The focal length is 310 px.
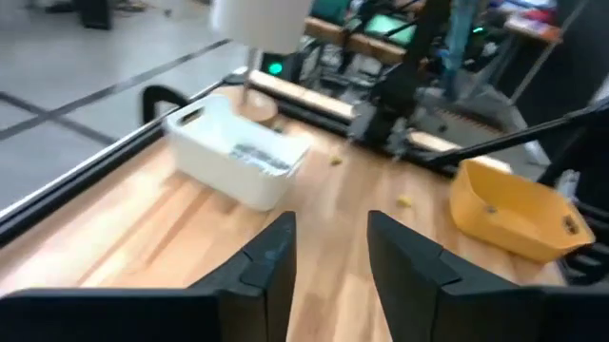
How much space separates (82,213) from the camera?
1.257ft

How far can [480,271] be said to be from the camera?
0.209 ft

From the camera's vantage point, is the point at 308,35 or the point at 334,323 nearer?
the point at 334,323

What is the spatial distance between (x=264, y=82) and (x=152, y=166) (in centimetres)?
40.0

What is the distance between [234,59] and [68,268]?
10.492ft

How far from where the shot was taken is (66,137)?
171.6cm

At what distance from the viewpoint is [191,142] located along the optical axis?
426 mm

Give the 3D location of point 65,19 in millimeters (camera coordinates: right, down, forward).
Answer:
(-2321, -1484, 2933)

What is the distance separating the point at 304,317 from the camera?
35.4cm

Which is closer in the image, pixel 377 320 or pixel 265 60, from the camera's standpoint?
pixel 377 320

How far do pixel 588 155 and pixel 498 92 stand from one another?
375.3 centimetres

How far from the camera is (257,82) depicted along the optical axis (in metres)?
0.766

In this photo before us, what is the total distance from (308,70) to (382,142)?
2115 mm

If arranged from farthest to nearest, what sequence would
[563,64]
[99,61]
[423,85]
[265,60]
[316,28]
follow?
[563,64]
[99,61]
[265,60]
[316,28]
[423,85]

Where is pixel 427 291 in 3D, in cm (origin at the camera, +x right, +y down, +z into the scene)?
(2.5, 2.5, 6.4)

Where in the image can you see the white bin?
[239, 153]

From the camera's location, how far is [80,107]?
195.7cm

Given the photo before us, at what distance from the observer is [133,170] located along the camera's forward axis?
0.459 metres
